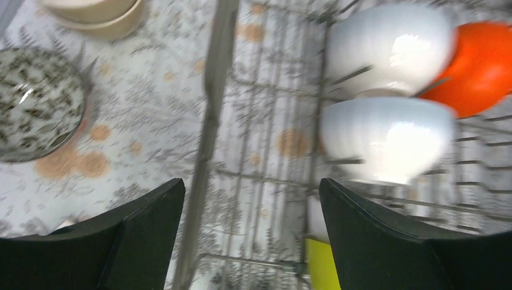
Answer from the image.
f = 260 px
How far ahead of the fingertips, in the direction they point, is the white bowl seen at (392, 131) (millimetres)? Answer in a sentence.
Looking down the gripper's axis, the fingertips are behind the white bowl seen at (392, 131) by 61 millimetres.
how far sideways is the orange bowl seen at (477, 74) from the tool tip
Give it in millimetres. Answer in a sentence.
In the left-right direction, the orange bowl seen at (477, 74) is displaced from the claw by 229 millimetres right.
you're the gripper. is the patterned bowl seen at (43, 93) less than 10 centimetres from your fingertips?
nope
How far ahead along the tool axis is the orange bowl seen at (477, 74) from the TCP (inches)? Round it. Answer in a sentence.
For the fingertips to be even with the orange bowl seen at (477, 74), the arm must advance 6 inches.
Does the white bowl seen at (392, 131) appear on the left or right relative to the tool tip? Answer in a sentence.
The lateral correction needed for the white bowl seen at (392, 131) is to the right.
